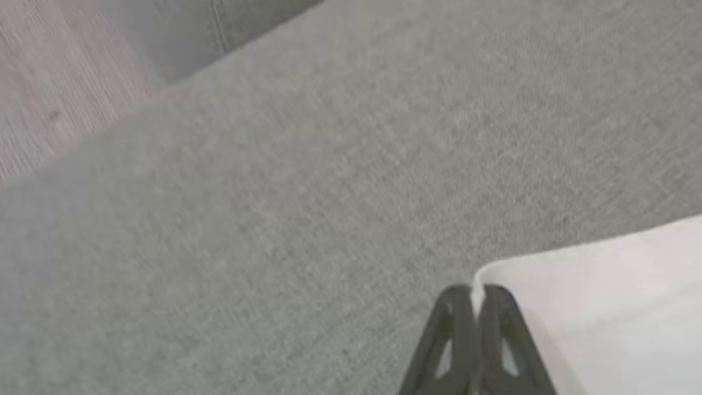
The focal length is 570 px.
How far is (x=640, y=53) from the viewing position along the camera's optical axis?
147 mm

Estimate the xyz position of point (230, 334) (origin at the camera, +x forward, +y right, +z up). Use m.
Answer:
(0.137, -0.027, -0.032)

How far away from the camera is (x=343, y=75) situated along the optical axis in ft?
0.564

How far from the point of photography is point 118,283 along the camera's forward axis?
6.03 inches

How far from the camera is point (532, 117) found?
14.6 cm

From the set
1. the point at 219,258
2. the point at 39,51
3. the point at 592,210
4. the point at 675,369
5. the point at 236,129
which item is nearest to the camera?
the point at 675,369

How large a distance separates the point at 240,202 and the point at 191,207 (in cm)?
1.3

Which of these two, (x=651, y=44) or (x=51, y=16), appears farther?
(x=51, y=16)

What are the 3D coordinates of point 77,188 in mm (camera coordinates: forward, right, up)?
(177, -74, 2)

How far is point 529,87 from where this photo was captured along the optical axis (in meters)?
0.151

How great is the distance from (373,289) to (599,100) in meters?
0.077

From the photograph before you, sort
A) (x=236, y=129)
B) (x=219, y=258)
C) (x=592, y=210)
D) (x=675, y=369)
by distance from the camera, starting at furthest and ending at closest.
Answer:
(x=236, y=129)
(x=219, y=258)
(x=592, y=210)
(x=675, y=369)

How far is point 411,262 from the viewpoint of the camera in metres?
0.134

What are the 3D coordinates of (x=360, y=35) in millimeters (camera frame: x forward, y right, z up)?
(179, 4, 48)

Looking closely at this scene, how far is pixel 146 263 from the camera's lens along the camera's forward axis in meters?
0.154

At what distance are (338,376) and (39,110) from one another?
0.657 metres

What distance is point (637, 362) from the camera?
0.108 m

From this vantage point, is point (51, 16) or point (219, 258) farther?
point (51, 16)

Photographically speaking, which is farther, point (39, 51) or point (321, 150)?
point (39, 51)

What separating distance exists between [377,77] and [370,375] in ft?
0.280

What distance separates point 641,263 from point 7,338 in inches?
6.06

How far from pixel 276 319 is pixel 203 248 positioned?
0.029 meters

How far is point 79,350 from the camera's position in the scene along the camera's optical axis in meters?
0.146
